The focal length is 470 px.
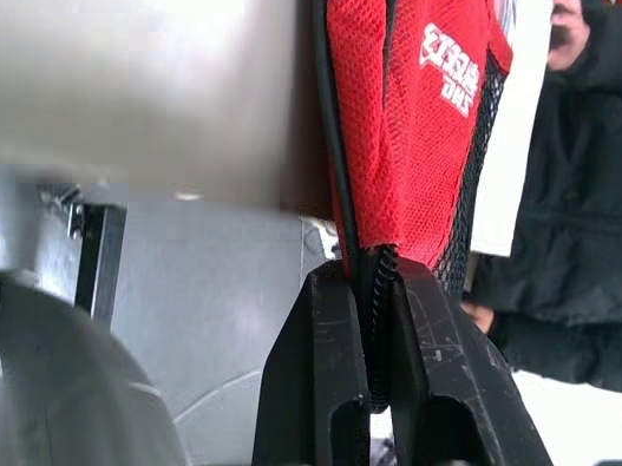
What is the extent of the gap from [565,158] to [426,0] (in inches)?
28.44

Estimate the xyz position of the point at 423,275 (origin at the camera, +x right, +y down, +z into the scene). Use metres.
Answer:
(0.020, 0.008, 0.083)

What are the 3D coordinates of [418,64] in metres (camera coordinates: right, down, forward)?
(0.025, -0.039, 0.105)

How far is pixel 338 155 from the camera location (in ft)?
0.270

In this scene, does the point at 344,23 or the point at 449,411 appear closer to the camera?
the point at 449,411

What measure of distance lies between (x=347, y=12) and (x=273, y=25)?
0.014 m

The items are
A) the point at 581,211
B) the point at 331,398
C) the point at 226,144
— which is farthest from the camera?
the point at 581,211

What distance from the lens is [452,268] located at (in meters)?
0.161

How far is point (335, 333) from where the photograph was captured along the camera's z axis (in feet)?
0.228

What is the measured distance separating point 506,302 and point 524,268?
0.234ft

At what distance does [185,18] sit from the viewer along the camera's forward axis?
0.239 ft

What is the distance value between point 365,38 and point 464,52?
2.96 inches

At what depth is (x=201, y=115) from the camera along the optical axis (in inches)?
3.05

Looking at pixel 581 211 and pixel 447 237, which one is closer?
pixel 447 237

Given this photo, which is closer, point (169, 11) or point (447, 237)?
point (169, 11)

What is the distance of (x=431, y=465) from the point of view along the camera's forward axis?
0.211 ft

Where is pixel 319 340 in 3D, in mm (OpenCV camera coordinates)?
(1, 16, 68)

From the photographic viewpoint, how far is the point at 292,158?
0.300 ft

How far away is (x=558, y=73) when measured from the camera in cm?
71.7

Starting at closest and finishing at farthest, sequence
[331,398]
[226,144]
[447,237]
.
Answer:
[331,398]
[226,144]
[447,237]

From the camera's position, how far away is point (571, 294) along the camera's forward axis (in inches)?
30.56

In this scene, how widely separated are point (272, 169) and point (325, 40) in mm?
25

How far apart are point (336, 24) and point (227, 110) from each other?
0.082 feet
